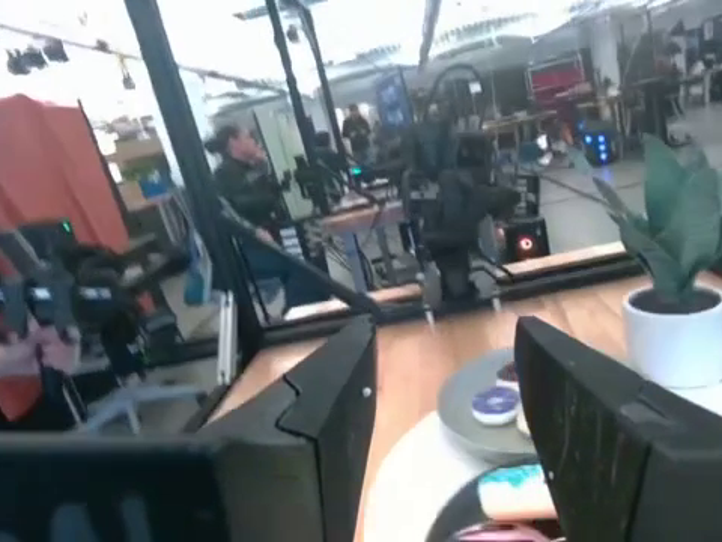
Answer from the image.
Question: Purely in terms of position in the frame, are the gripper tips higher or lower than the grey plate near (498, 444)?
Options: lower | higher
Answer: higher

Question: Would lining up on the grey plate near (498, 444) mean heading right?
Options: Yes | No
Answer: Yes

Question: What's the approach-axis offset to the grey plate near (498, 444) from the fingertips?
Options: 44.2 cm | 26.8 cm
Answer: 26.8 cm

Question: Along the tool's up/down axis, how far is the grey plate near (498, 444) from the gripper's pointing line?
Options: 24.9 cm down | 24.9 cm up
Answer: 24.9 cm down

